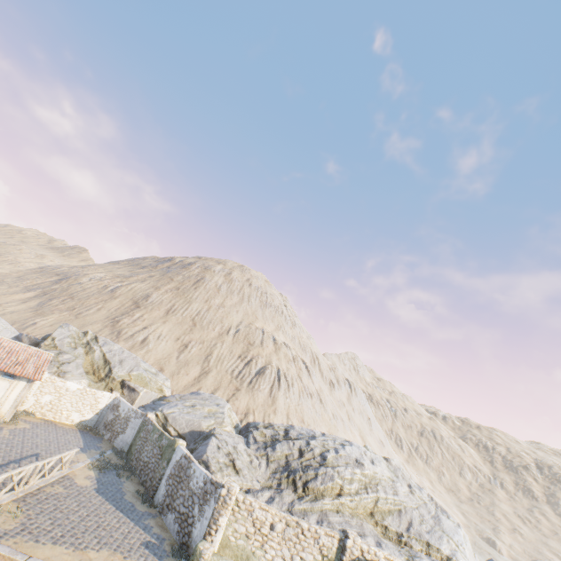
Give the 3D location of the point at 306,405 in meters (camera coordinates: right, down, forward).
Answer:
(5.01, 24.07, 54.42)

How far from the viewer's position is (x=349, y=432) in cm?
6151

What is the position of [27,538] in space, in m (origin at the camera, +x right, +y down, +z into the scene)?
(-9.01, 9.20, 10.07)

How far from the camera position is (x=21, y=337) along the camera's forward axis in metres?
30.1

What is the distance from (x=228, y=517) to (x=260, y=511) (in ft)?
4.70

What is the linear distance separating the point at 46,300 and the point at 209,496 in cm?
6273

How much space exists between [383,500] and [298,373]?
4409cm

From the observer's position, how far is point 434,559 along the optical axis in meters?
15.7

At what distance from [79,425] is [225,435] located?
12.7 meters

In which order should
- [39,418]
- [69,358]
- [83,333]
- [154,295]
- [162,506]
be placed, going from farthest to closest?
[154,295], [83,333], [69,358], [39,418], [162,506]

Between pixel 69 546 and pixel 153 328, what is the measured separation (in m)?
48.8

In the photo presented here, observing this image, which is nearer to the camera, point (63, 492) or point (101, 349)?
point (63, 492)

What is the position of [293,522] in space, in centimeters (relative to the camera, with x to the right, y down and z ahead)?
(59, 1109, 1297)

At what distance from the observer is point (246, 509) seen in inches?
507

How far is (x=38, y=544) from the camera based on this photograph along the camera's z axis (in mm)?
10000

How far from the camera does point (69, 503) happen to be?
42.6 ft

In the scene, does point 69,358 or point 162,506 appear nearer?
point 162,506

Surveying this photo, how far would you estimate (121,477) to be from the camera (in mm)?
17713

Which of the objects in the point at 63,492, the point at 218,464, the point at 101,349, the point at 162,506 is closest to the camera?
the point at 63,492

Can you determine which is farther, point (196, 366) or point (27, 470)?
point (196, 366)

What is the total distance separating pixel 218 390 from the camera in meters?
47.0

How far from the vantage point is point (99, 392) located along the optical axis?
25.1 m

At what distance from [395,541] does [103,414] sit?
79.4 feet
